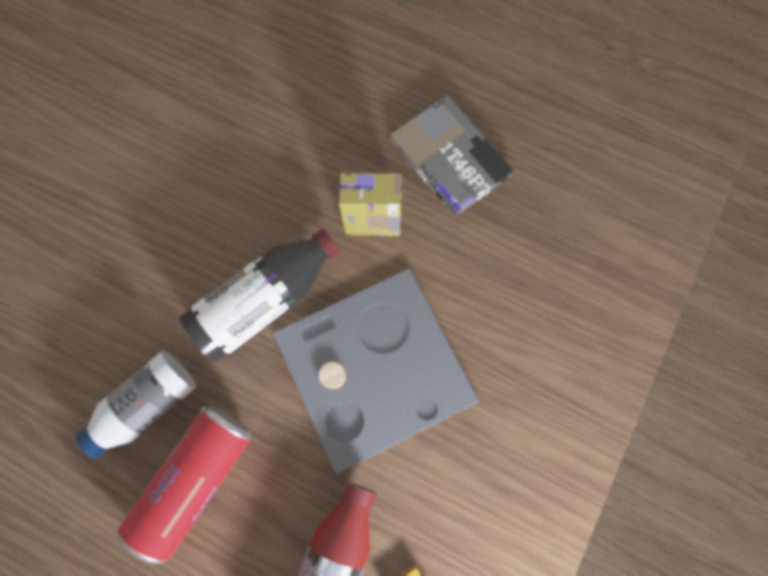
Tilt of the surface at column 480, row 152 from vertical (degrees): 90 deg
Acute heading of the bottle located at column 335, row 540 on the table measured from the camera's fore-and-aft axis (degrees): 24 deg
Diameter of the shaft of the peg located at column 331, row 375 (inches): 1 inch
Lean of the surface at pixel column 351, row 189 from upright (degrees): 90 deg
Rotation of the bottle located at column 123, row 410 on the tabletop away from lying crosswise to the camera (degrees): 42 deg
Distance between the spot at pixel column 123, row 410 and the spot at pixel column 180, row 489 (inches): 4 inches
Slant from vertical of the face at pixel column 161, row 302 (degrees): 90 deg
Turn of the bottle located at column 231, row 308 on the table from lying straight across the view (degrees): 38 deg
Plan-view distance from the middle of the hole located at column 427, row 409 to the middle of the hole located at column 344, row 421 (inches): 3 inches
